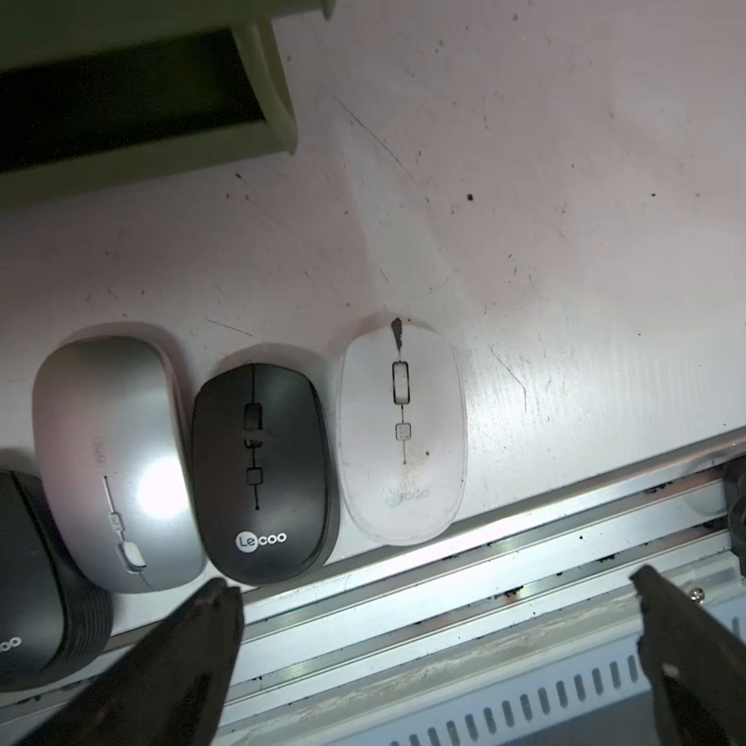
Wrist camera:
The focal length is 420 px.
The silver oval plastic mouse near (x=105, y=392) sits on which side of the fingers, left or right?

left

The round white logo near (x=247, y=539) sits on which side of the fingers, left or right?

left

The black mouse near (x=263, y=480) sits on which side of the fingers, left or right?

left

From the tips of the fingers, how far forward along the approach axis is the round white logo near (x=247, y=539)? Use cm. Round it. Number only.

6

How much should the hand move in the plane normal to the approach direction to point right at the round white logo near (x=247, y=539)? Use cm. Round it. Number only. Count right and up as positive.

[-8, -5]

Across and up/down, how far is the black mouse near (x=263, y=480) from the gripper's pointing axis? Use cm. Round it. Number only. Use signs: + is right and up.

[-7, -3]

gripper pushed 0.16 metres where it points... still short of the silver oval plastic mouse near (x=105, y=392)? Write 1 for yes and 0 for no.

0

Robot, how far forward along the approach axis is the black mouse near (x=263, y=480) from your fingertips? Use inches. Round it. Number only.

3

